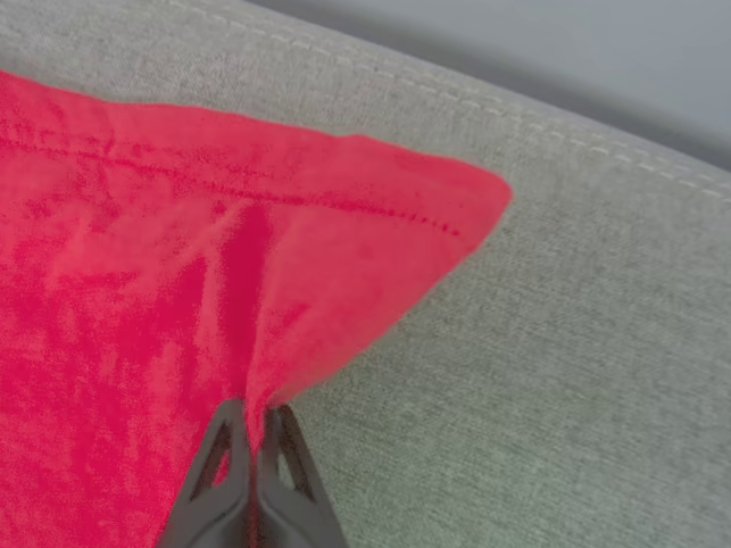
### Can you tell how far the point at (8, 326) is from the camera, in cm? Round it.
~15 centimeters

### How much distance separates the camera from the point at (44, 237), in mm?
~154 millimeters

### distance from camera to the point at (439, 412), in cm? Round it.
~16 centimeters

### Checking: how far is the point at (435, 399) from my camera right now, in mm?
~159 millimeters

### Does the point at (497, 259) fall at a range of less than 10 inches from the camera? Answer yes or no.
Yes

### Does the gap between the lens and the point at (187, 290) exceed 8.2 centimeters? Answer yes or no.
Yes

